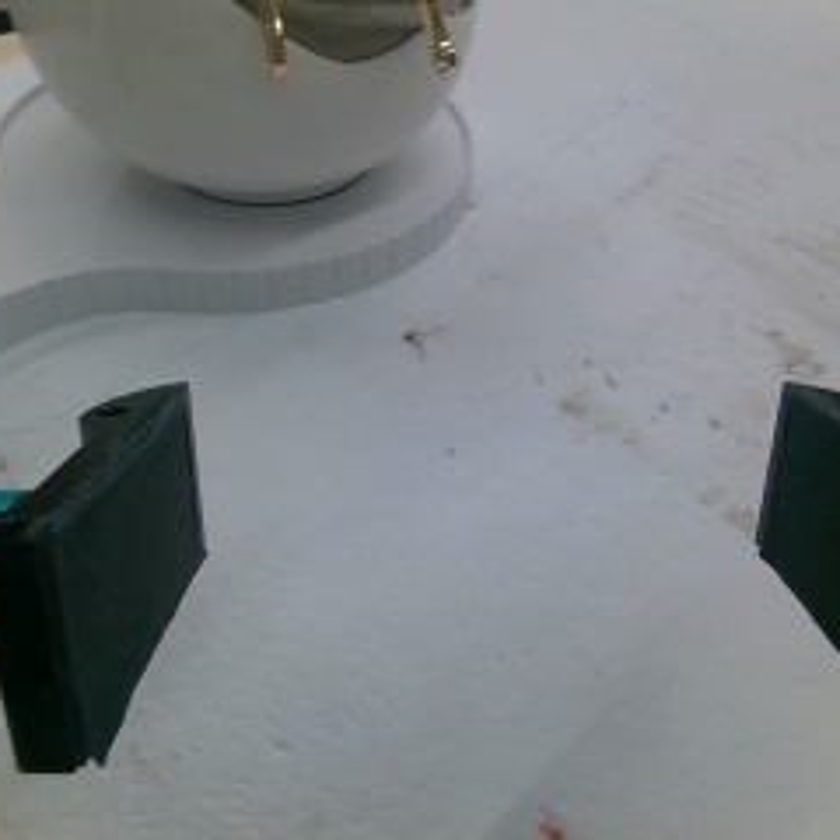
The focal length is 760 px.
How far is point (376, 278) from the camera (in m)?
0.238
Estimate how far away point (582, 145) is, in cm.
31.4
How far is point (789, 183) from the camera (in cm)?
30.4
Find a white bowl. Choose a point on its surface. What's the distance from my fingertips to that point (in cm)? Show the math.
Where the fingertips would meet: at (482, 463), depth ≈ 11.2 cm
White bowl: at (152, 68), depth ≈ 18.4 cm
Forward = object depth - fingertip depth = 18.4 - 11.2 = 7.2 cm
Right of the fingertips ≈ -7.4 cm
Down from the fingertips ≈ -9.2 cm
Total distance = √(forward² + right² + down²) = √(7.2² + (-7.4)² + (-9.2)²) = 13.8 cm
